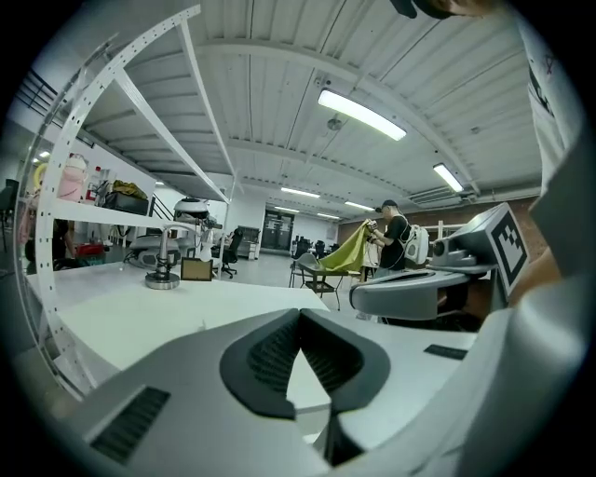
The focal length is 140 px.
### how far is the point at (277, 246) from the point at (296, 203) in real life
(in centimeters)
160.0 cm.

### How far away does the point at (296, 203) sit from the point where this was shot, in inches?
184.6 in.

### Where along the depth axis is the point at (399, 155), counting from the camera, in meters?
2.132 m.

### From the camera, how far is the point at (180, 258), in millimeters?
1069 mm.

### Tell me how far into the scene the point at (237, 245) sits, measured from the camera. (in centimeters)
309.9 cm.

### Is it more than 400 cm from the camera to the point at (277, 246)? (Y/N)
Y.

